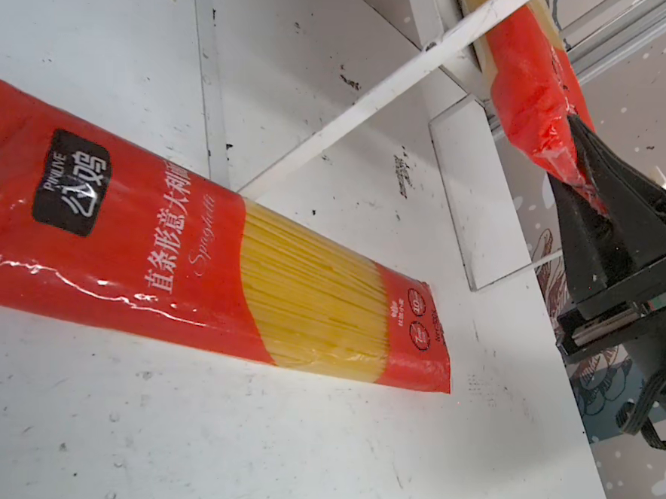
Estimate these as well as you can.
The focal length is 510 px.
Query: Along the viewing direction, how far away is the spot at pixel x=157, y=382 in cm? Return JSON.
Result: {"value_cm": 25.2}
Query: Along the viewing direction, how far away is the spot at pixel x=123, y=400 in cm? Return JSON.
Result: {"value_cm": 23.9}
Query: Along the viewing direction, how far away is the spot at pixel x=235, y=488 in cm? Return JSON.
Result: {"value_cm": 25.3}
